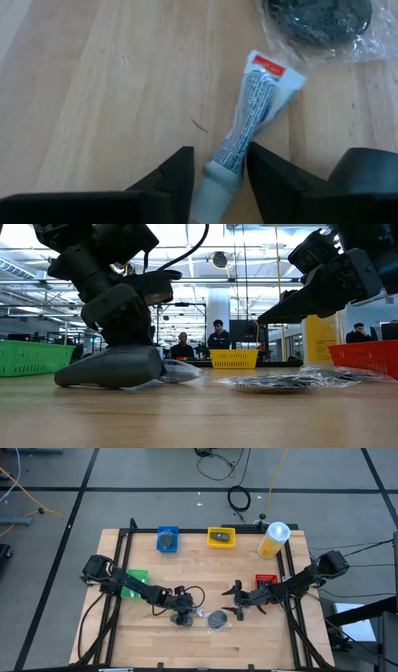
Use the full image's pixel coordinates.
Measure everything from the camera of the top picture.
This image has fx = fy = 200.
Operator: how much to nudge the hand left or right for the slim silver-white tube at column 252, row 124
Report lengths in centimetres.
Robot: right 1.7 cm
